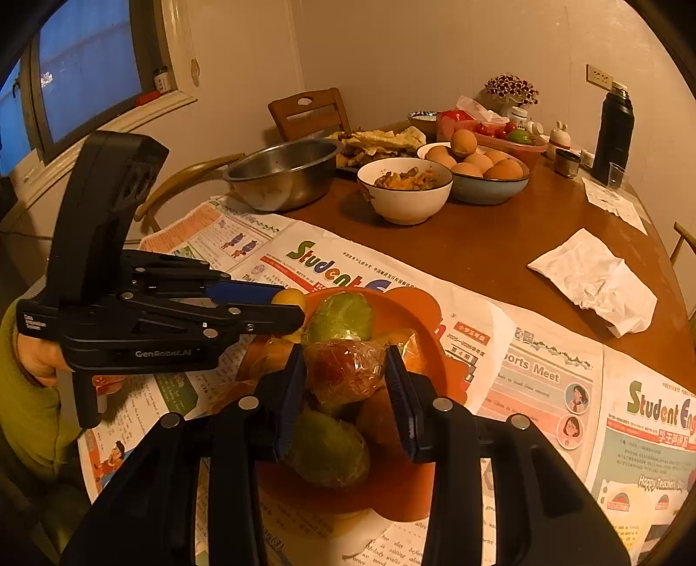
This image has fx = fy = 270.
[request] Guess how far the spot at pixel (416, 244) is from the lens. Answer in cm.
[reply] Roughly 28.0 cm.
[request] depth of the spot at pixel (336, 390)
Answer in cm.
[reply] Roughly 10.8 cm.
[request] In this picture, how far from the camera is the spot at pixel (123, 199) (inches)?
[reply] Looks like 3.4 in.
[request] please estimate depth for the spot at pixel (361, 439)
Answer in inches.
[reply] That's 4.6 in.
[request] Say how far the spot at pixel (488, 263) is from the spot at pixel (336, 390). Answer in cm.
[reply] Best guess: 21.6 cm.
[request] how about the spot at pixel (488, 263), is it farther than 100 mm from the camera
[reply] Yep.
